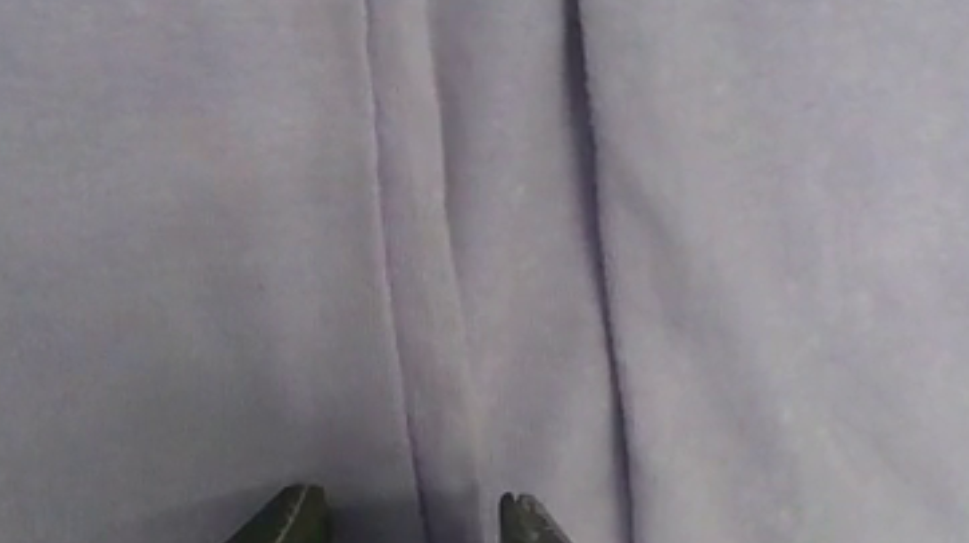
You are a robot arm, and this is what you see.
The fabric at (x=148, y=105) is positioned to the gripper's left.
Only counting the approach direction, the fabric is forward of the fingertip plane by 0.9 in.
